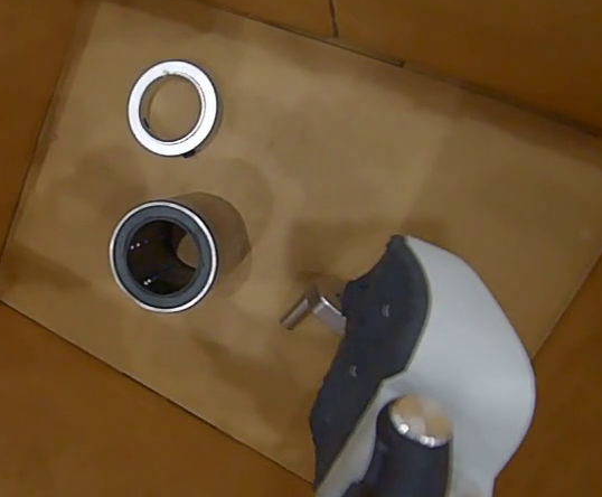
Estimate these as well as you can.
Q1. quick q: pixel (95, 260) under 20 inches from the cam?
a: No
b: Yes
A1. b

Q2. How far into the scene is the black bore at (163, 258), counting from the camera?
a: 16.1 inches
b: 38.5 inches
c: 10.4 inches
d: 24.9 inches
A2. c

Q3. depth check: pixel (245, 165) beyond pixel (128, 249)?
a: No
b: Yes
A3. b

